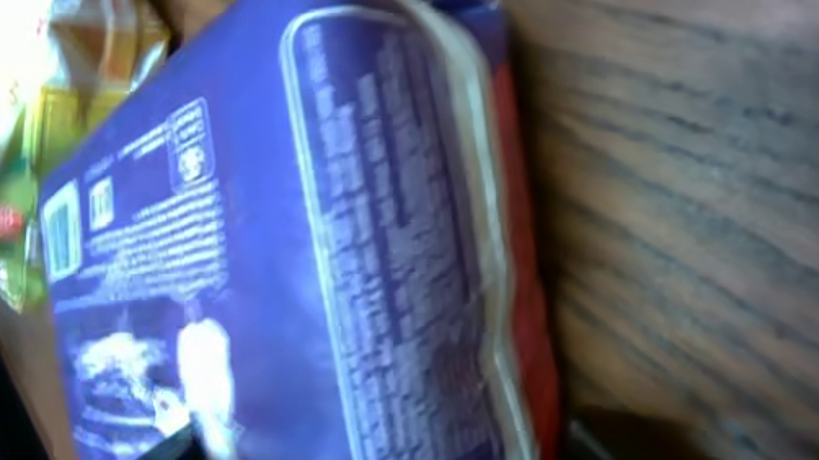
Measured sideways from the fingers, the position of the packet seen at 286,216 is 13mm left.
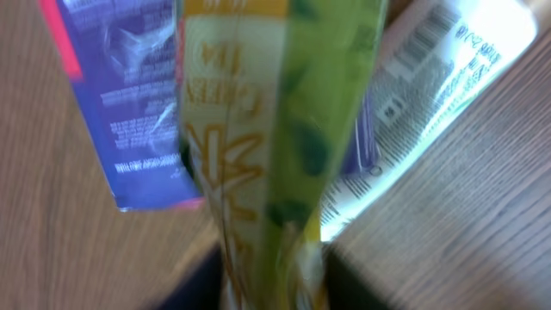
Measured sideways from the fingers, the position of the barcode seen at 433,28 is 67mm right.
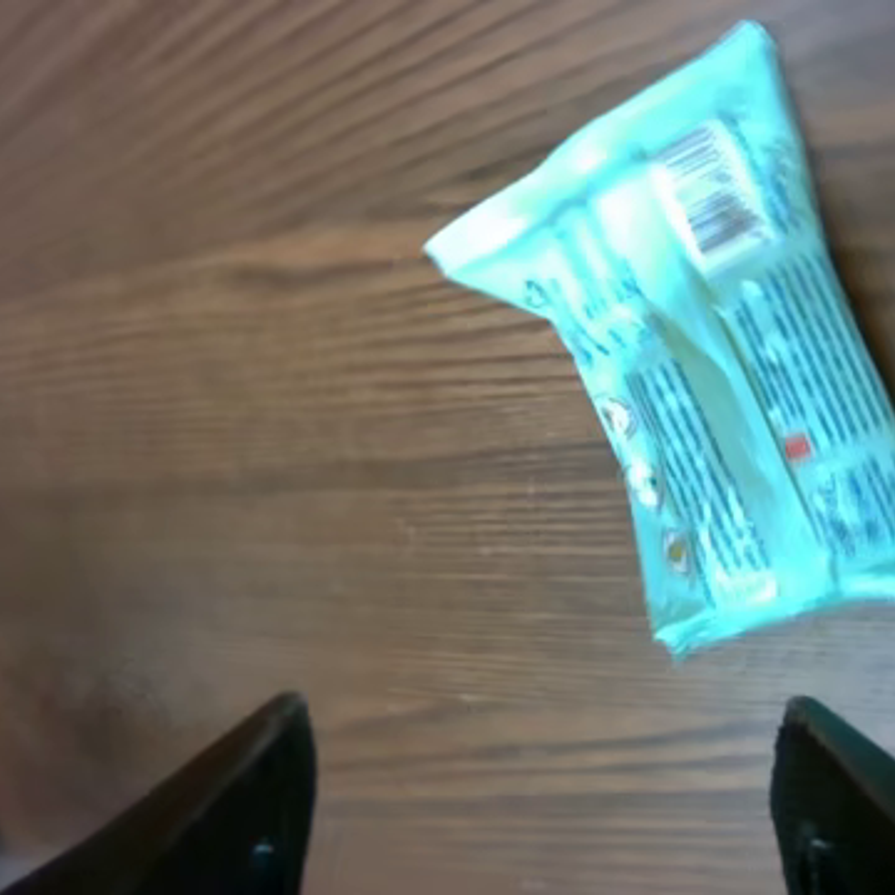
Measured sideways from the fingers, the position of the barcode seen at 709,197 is 35mm right.
